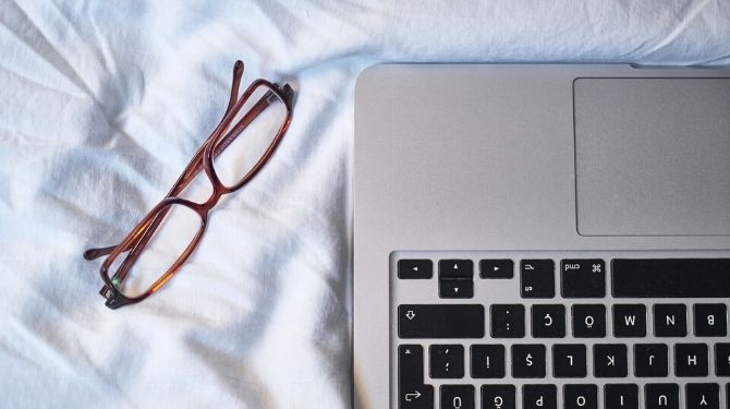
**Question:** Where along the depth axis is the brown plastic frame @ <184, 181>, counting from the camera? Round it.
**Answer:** around 59 cm

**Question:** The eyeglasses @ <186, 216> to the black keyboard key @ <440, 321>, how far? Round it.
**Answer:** around 14 cm

